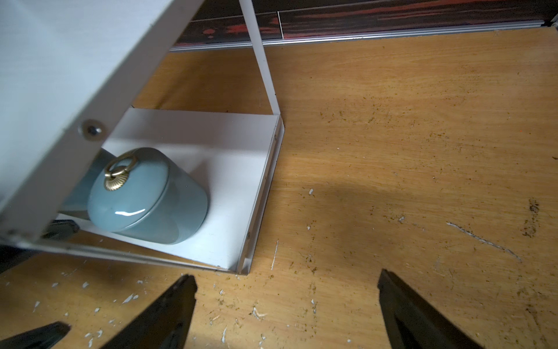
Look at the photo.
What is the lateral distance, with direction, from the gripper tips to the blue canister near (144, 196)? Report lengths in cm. Roughly 11.6cm to the left.
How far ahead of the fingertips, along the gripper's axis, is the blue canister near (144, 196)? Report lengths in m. Approx. 0.073m.
